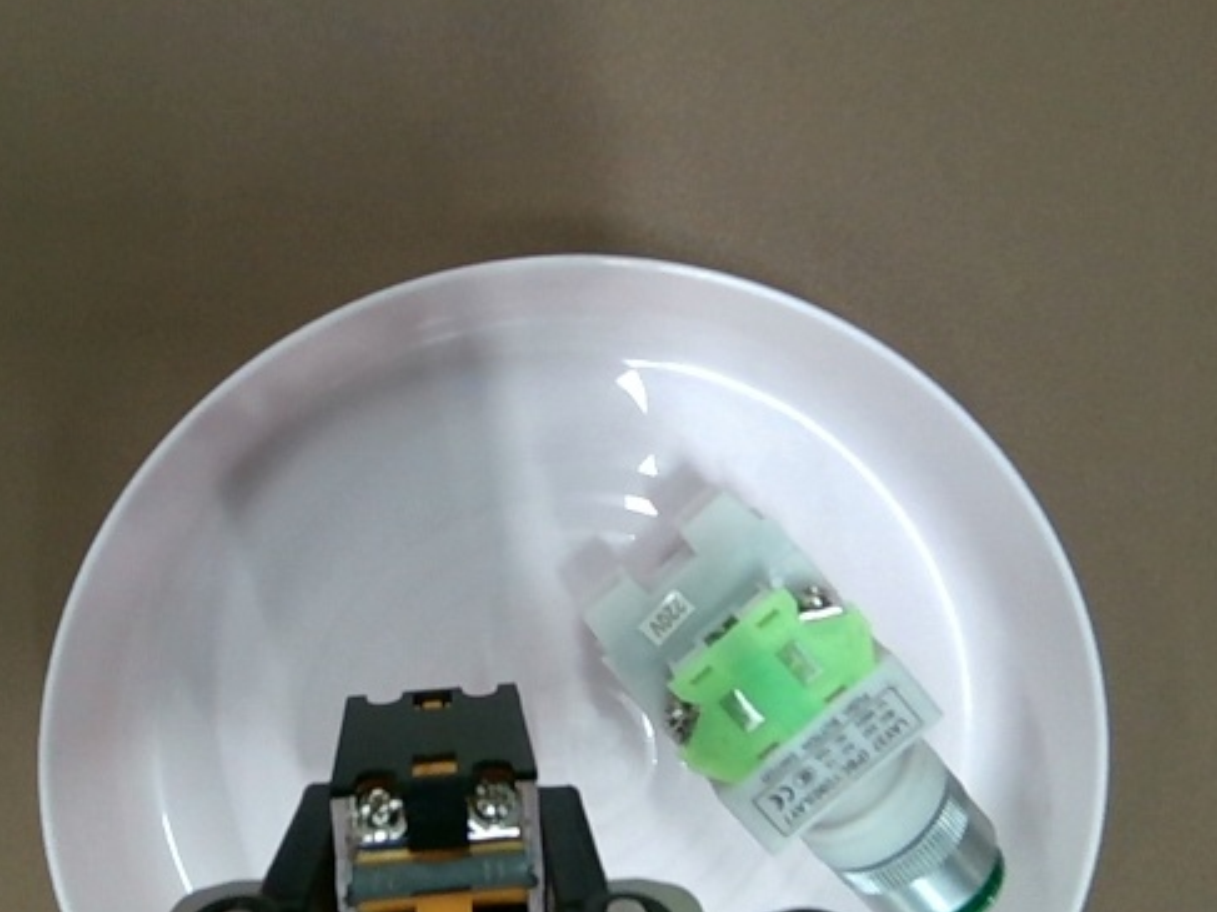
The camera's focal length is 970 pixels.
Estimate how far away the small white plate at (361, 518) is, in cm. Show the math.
Actual size ≈ 17.2 cm
Edges: (78, 577), (1101, 672)
Apparent size = sqrt((1101 - 78)^2 + (672 - 577)^2) = 1027 px
Distance = focal length * actual size / apparent size = 970 * 17.2 / 1027 = 16.2 cm
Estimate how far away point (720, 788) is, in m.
0.153
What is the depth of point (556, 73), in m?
0.164
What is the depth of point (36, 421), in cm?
17.2
